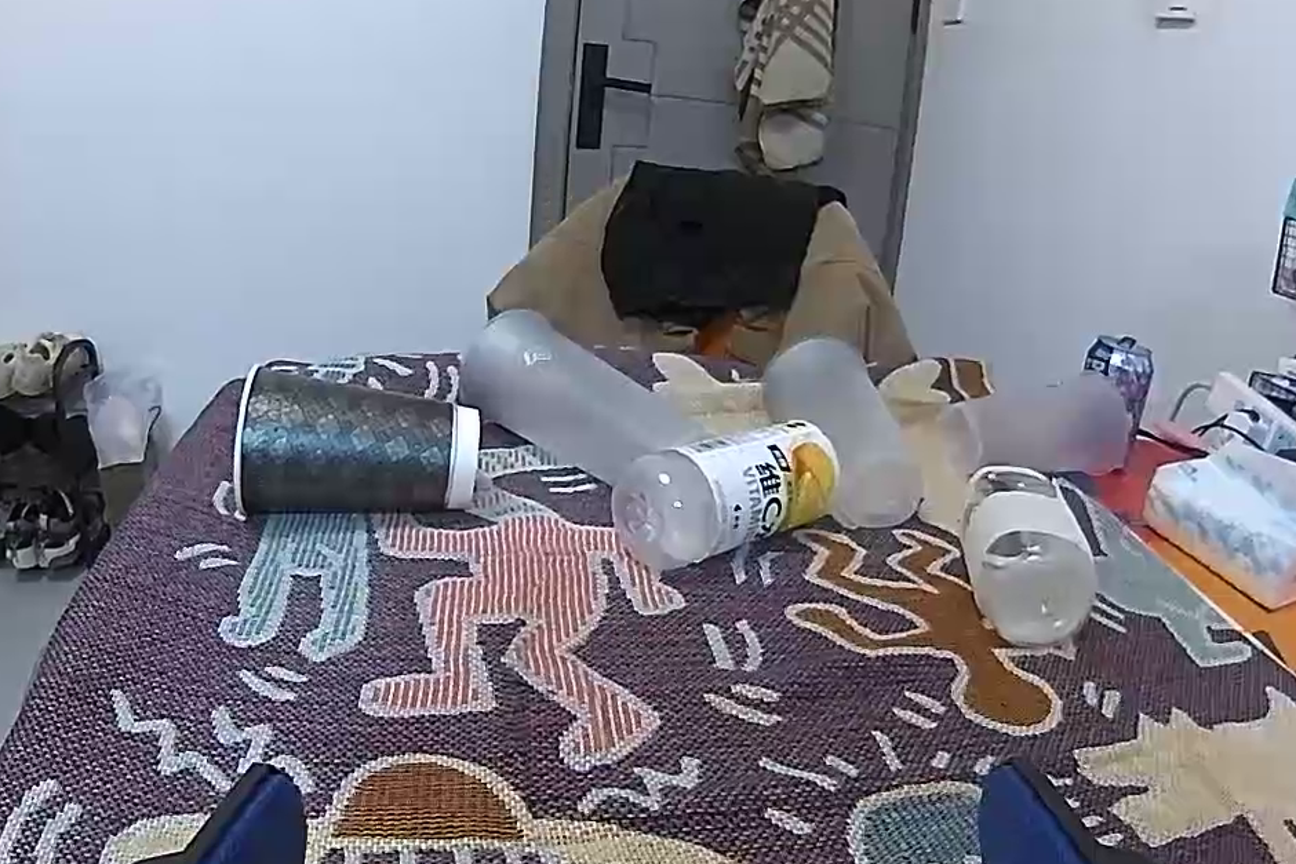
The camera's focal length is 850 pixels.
How wide is the dark patterned cup seen at (x=312, y=448), so I know how far to open the claw? Answer: about 7.0 cm
Which is nearest the camera out of the dark garment seen at (x=695, y=248) and the frosted cup seen at (x=818, y=379)? Answer: the frosted cup
What depth does the camera see the dark patterned cup seen at (x=312, y=448) at? Answer: about 43.6 cm
